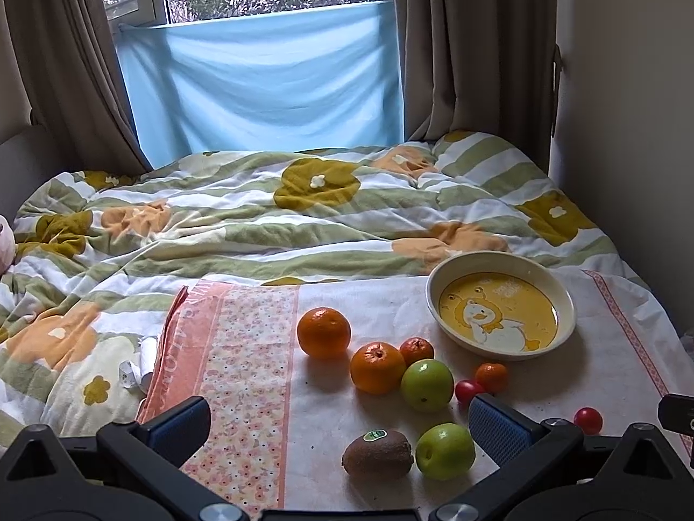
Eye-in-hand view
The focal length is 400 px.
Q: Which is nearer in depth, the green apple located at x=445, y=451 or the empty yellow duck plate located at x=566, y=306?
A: Closer: the green apple
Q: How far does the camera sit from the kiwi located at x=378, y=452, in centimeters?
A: Approximately 33 cm.
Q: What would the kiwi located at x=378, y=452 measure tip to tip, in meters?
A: Probably 0.06 m.
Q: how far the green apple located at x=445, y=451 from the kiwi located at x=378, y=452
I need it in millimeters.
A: Close to 59 mm.
